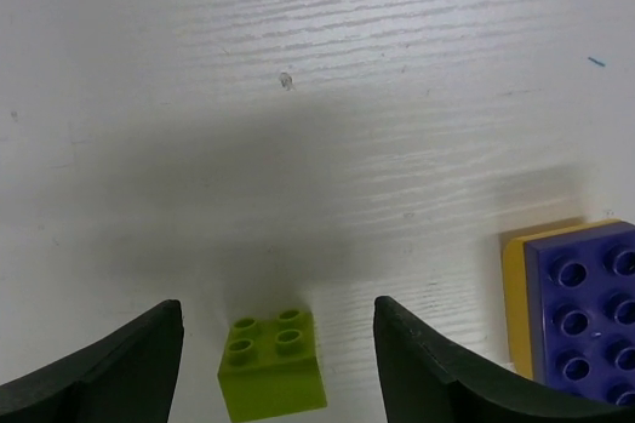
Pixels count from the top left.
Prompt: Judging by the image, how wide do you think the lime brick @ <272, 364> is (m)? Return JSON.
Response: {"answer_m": 0.031}

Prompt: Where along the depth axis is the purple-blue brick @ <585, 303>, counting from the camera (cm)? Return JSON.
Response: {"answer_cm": 14.4}

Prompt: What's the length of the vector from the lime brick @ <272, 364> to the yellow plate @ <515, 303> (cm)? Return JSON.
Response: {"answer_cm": 8.7}

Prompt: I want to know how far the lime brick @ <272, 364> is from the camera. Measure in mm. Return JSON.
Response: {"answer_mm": 146}

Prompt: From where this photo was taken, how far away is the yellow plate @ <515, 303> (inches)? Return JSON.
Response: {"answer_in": 6.5}

